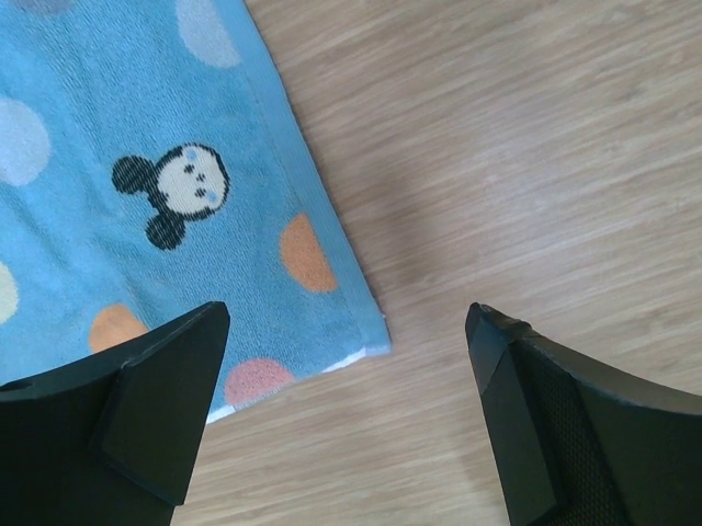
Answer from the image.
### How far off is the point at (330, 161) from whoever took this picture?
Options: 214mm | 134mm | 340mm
214mm

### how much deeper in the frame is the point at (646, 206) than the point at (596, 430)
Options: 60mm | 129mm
129mm

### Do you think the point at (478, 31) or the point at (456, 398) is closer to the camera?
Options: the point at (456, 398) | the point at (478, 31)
the point at (478, 31)

